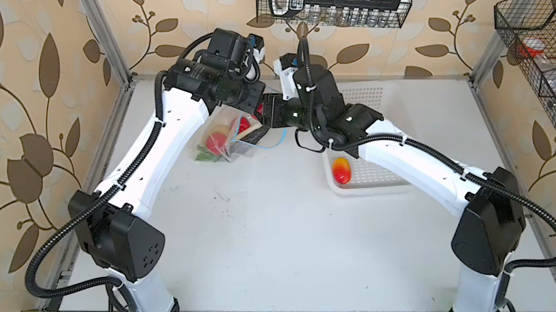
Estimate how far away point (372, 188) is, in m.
0.87
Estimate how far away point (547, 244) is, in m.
0.92
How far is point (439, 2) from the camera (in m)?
1.04
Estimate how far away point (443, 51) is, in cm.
117.6
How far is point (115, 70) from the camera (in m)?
1.21
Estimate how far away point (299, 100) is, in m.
0.63
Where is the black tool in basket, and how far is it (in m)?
(342, 3), 0.844 m
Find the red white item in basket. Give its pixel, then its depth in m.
(533, 46), 0.818 m
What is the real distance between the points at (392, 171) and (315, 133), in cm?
14.2
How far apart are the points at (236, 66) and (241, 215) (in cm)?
45.5
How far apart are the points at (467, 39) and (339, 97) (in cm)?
71.0
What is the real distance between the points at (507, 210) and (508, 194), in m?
0.06
